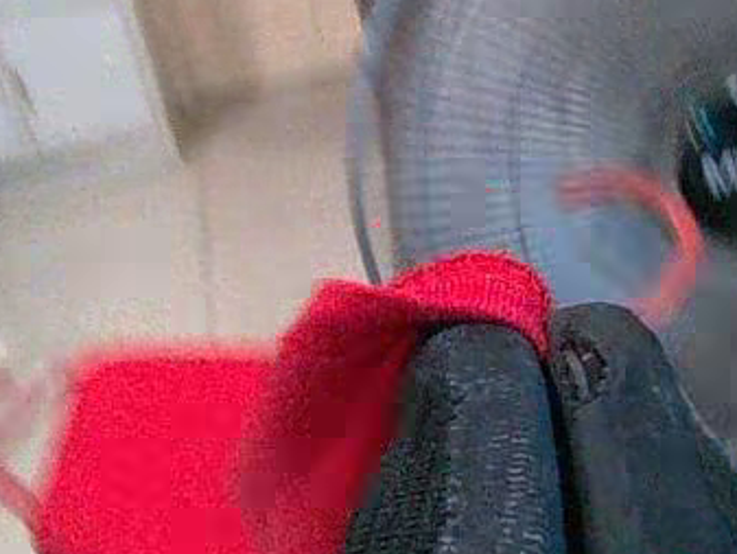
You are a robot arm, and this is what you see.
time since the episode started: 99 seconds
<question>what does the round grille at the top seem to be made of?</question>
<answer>thin wires, probably metal</answer>
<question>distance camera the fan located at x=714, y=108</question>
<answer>20.6 in.</answer>
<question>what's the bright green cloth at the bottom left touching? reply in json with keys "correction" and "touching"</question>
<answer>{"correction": "the cloth is red, not green", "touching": "the dark gripper finger"}</answer>
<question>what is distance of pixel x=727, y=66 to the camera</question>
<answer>20.2 in.</answer>
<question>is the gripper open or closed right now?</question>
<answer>looks closed, or nearly so</answer>
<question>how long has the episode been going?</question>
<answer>99 seconds</answer>
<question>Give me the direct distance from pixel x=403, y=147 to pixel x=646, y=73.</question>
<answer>6.1 in.</answer>
